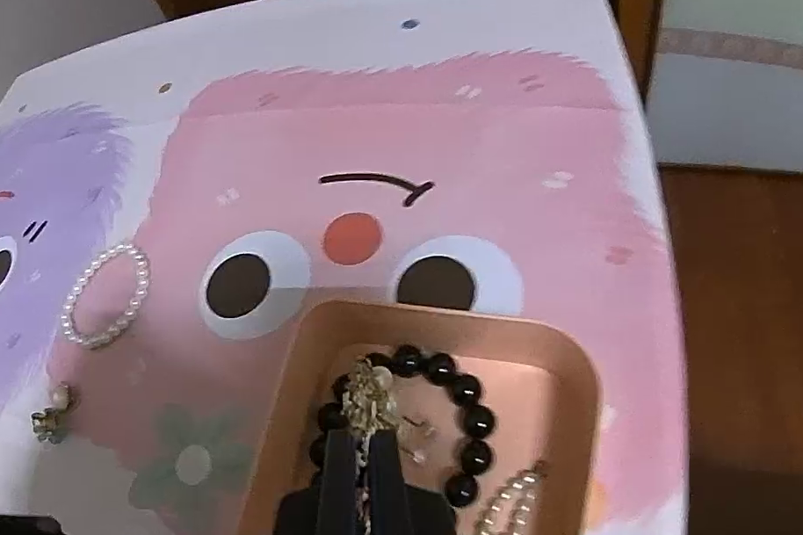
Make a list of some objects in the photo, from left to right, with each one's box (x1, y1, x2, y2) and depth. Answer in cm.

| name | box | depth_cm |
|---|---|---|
| pearl earring | [31, 383, 77, 444] | 28.4 |
| black bead bracelet | [308, 343, 496, 509] | 21.5 |

